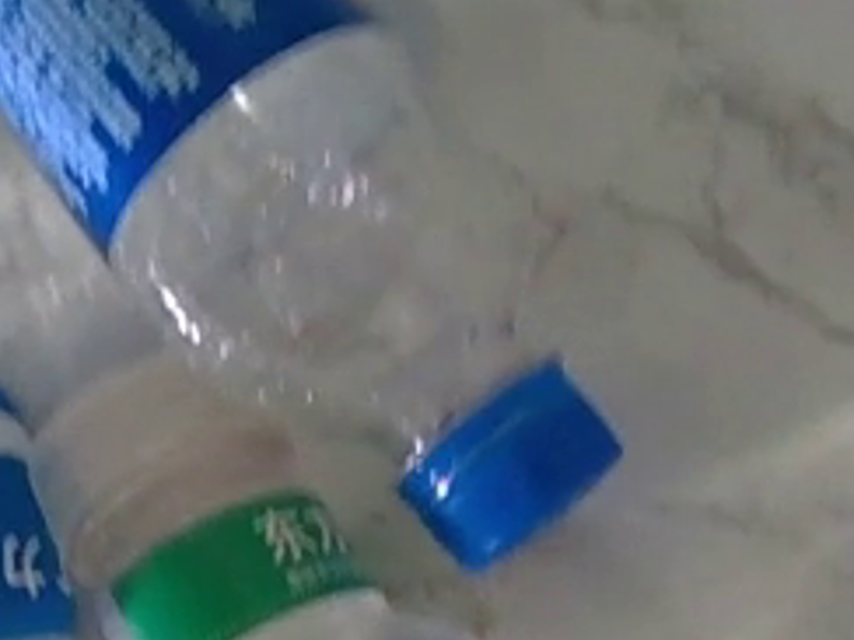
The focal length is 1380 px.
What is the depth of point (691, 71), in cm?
22.1
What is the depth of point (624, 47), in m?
0.224
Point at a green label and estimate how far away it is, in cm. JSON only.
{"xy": [260, 557], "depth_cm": 20.3}
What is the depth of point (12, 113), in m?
0.206
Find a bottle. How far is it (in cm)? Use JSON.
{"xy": [180, 50], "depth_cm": 18.9}
